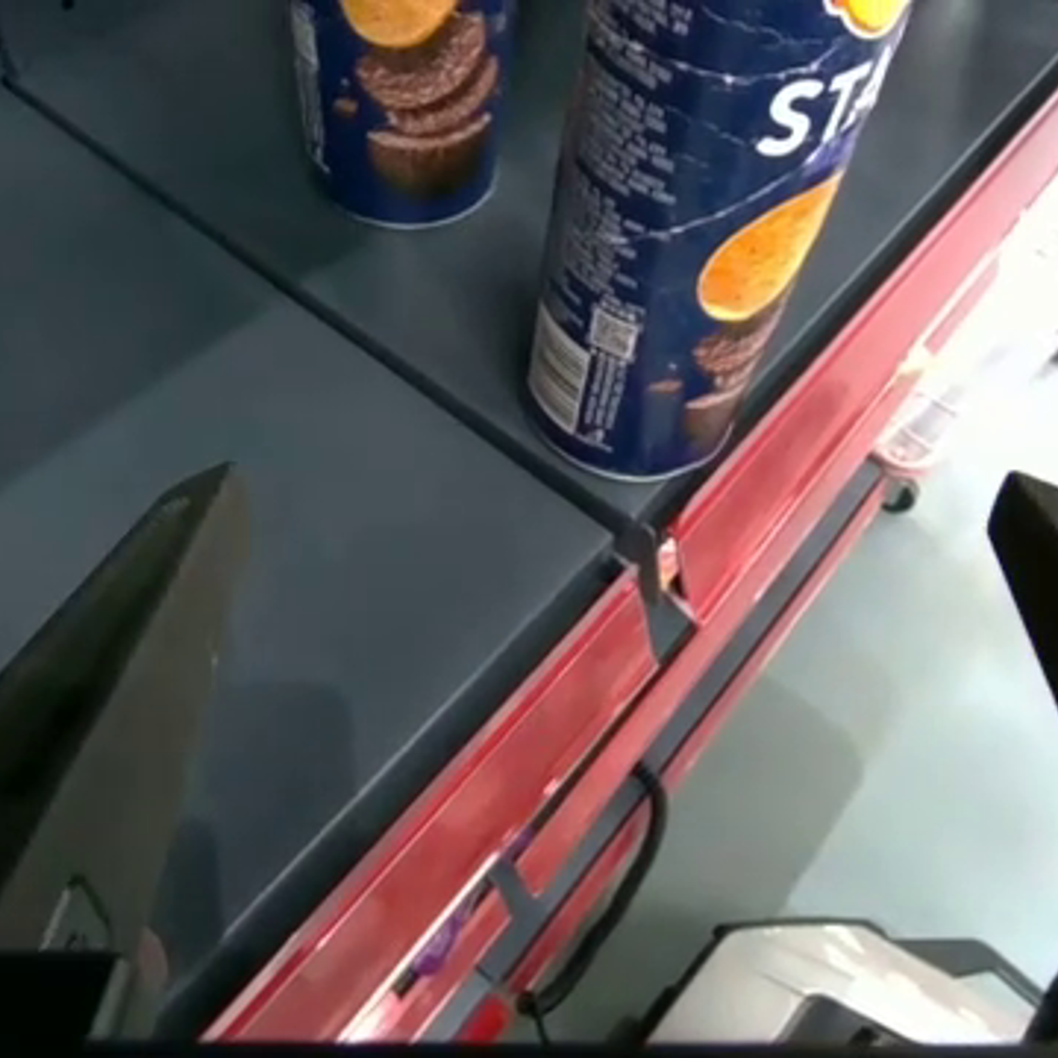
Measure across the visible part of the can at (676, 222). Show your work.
Real size ≈ 6.2 cm
Edge pixels: (555, 201), (810, 247)
Size in pixels = √((810 - 555)² + (247 - 201)²) = 259 px
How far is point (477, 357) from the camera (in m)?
0.314
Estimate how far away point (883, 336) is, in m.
0.368
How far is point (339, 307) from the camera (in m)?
0.317
